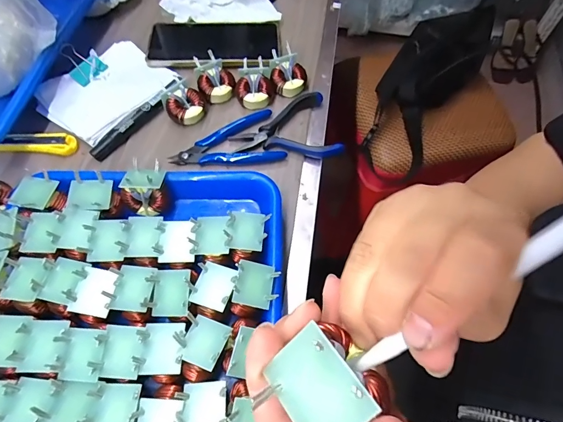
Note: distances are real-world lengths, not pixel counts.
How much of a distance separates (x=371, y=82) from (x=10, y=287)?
65.0 cm

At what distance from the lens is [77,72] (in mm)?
431

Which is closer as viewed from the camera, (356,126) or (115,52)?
(115,52)

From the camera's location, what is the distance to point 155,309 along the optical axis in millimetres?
284

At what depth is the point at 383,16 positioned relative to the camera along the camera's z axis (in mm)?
1323

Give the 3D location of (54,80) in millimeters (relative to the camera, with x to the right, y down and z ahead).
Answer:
(-260, -149, 419)

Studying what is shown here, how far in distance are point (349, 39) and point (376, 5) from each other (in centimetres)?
14.1

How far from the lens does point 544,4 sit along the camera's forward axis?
1.322 m

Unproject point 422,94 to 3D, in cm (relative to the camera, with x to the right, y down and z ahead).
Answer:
(22.4, -18.5, 58.0)

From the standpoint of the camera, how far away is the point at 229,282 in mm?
291

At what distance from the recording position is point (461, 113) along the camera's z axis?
686 millimetres

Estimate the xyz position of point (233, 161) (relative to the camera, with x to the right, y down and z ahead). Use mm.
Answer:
(-51, -53, 388)

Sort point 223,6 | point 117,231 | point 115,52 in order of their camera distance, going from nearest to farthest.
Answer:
point 117,231 < point 115,52 < point 223,6

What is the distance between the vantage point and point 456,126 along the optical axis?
67.4 cm

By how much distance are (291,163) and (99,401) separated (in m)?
0.269

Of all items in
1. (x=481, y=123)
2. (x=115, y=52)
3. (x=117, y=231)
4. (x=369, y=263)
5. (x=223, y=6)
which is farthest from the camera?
(x=481, y=123)

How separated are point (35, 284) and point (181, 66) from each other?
0.292 metres

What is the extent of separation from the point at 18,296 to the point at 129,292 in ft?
0.274

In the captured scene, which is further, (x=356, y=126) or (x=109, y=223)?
(x=356, y=126)

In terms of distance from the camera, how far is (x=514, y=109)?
1454mm

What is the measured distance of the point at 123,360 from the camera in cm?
26.5

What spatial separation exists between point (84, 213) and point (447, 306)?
296 millimetres

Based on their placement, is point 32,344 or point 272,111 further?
point 272,111
